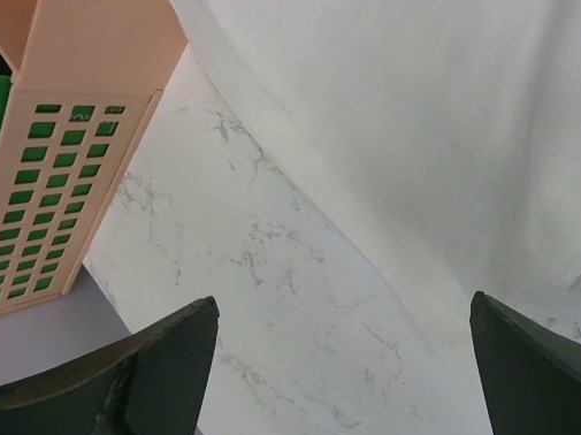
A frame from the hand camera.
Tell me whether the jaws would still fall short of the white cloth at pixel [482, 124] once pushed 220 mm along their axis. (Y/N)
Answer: N
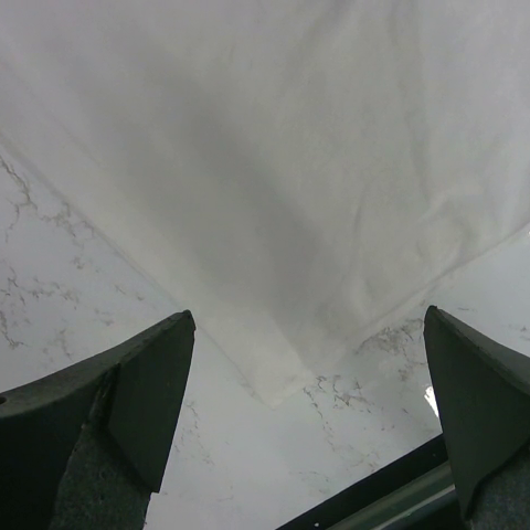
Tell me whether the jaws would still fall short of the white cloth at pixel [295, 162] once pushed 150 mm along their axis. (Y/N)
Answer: N
